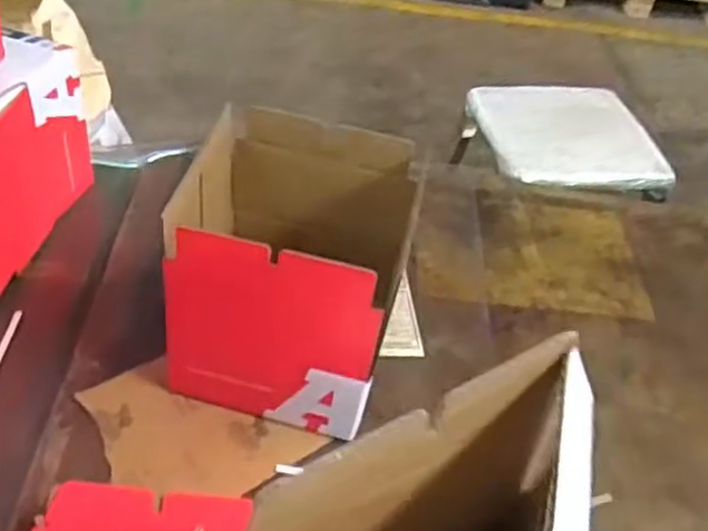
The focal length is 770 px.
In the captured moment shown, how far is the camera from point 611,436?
2.372 feet

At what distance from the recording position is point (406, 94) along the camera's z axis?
2.389 m

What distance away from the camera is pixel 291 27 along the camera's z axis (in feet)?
8.388

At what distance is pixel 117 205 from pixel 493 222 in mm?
431

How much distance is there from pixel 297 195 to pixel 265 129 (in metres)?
0.072

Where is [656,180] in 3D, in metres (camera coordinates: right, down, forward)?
(0.499, -0.143, 1.338)

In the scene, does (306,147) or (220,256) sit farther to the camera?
(306,147)

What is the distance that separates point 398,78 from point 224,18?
640 mm

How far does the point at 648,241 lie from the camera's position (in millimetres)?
938

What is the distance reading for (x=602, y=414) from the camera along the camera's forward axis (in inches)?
29.09

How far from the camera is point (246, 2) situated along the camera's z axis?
2.584 metres

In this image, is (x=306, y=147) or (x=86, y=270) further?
(x=86, y=270)

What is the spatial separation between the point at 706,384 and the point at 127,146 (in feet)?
3.017

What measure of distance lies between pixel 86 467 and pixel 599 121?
1.153m

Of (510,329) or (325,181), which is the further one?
(510,329)

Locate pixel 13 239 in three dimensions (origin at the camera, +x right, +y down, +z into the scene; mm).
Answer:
(-330, -26, 723)

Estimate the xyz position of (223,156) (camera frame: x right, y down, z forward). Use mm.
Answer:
(-115, -94, 663)

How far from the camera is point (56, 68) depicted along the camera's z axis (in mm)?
740

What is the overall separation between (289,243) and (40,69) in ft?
0.953

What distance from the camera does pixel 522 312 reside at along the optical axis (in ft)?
2.687

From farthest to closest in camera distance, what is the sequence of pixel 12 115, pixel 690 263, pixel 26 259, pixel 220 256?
pixel 690 263 > pixel 26 259 > pixel 12 115 > pixel 220 256

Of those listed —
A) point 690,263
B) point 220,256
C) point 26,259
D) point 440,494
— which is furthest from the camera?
point 690,263

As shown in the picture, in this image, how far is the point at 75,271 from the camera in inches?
30.45
